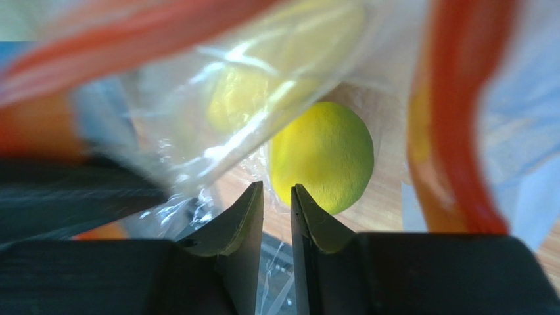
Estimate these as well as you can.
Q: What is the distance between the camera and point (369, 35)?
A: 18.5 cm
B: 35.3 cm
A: A
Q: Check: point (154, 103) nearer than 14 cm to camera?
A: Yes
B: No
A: B
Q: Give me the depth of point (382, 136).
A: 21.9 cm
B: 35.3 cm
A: A
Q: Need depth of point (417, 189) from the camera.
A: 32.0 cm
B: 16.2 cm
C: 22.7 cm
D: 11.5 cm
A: C
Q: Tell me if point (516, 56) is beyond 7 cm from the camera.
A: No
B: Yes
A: B
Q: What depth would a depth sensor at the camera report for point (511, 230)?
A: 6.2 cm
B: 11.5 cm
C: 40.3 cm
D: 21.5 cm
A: D
